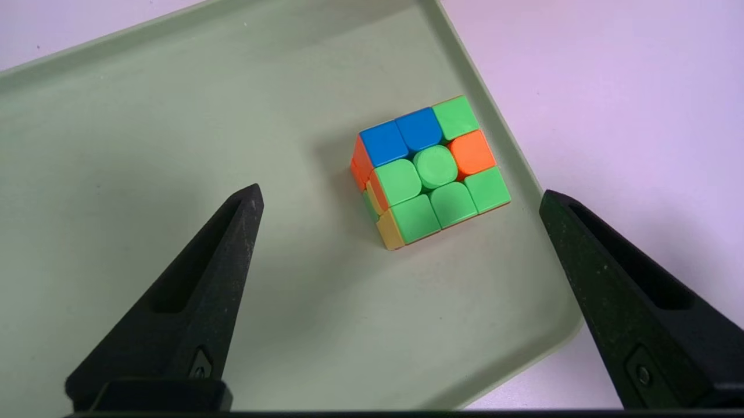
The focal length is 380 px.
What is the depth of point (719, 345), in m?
0.066
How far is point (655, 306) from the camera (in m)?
0.074
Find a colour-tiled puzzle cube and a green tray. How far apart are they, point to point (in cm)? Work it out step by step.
Colour-tiled puzzle cube: pixel (425, 170), depth ≈ 16.8 cm
Green tray: pixel (221, 99), depth ≈ 21.8 cm
Gap in the image plane ≈ 12.1 cm
Depth gap = 21.8 - 16.8 = 5.0 cm
Total distance = √(gap in the image plane² + depth gap²) = √(12.1² + 5.0²) = 13.1 cm
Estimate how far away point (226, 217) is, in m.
0.102
